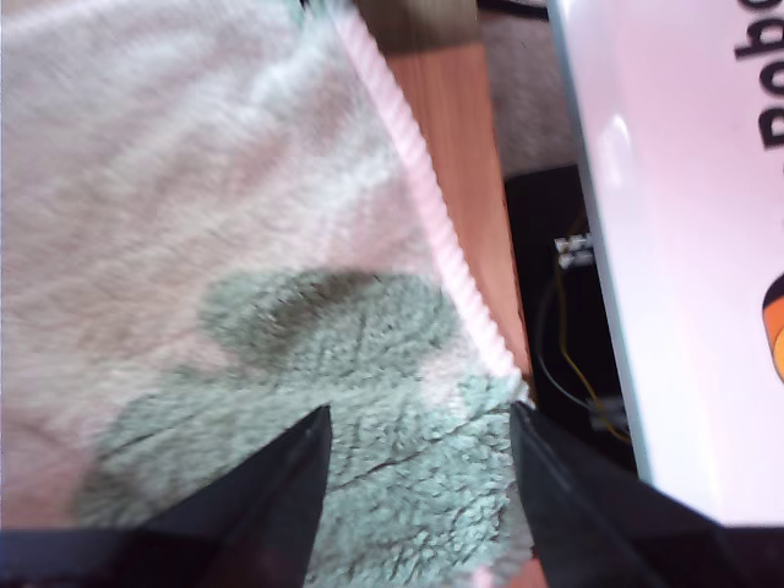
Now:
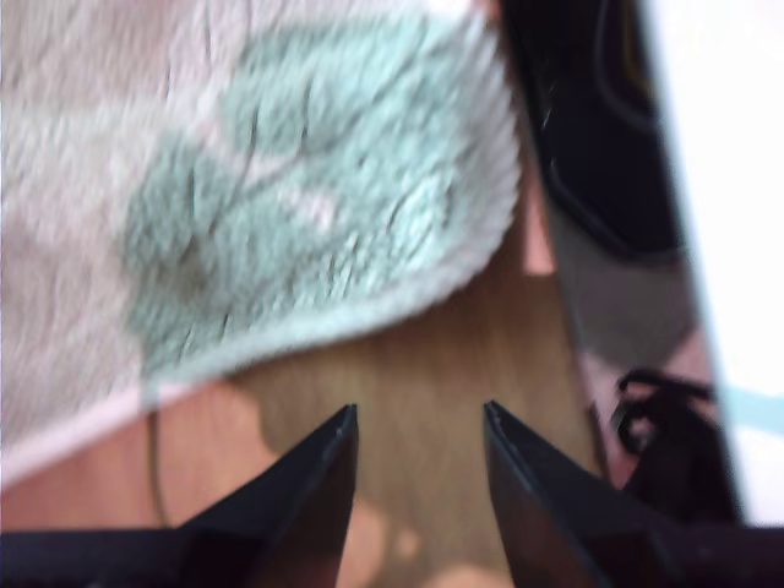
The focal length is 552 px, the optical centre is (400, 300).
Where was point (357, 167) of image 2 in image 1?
[429, 478]
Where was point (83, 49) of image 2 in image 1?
[224, 348]
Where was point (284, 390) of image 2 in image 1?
out of view
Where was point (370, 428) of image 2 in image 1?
out of view
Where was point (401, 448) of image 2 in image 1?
out of view
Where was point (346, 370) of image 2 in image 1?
out of view
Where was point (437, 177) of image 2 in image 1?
[492, 499]
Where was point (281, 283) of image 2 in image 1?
[345, 563]
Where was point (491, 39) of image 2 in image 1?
[530, 402]
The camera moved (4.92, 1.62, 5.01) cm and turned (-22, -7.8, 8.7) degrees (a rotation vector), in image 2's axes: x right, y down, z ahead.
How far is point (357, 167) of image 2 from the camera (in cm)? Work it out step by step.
Same point in image 1: (429, 478)
Lens distortion: small
Corrected for the turn = (429, 478) rotated by (22, 7.8, -8.7) degrees = (513, 250)
Shift in x = 513 - 357 = 156 px
Pixels from centre = 513 - 400 = 113 px
Depth = (focal length * move right - pixels from centre * move ahead) / shift = (552 * 4.92 - 113 * 5.01) / 156 = (2715.84 - 566.13) / 156 = 2149.71 / 156 = 13.8 cm
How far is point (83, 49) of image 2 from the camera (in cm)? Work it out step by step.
Same point in image 1: (224, 348)
Lens distortion: small
Corrected for the turn = (224, 348) rotated by (22, 7.8, -8.7) degrees = (293, 155)
Shift in x = 293 - 83 = 210 px
Pixels from centre = 293 - 400 = -107 px
Depth = (focal length * move right - pixels from centre * move ahead) / shift = (552 * 4.92 - (-107) * 5.01) / 210 = (2715.84 - (-536.07)) / 210 = 3251.91 / 210 = 15.5 cm
